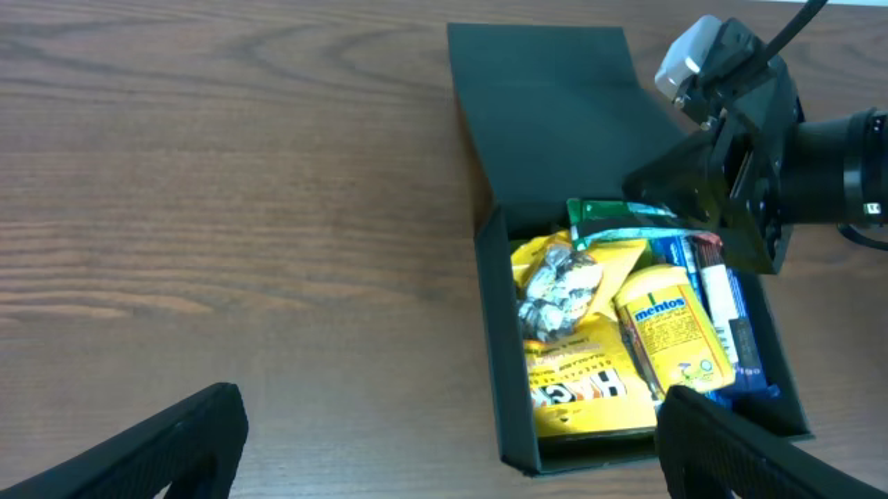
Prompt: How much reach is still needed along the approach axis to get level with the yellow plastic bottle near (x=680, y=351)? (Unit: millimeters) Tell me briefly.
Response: Close to 175 mm.

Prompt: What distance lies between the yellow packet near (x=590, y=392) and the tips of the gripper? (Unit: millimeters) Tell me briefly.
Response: Approximately 240 mm.

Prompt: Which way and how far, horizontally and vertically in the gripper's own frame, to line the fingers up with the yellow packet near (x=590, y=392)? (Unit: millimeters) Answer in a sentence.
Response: The in-plane displacement from the gripper axis to the yellow packet near (x=590, y=392) amounts to 97 mm right and 149 mm down.

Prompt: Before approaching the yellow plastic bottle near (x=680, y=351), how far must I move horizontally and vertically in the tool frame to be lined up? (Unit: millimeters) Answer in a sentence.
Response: It's 160 mm right and 125 mm down in the gripper's frame.

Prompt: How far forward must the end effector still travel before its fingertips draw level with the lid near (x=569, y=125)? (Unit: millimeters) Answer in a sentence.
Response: That'd be 343 mm.

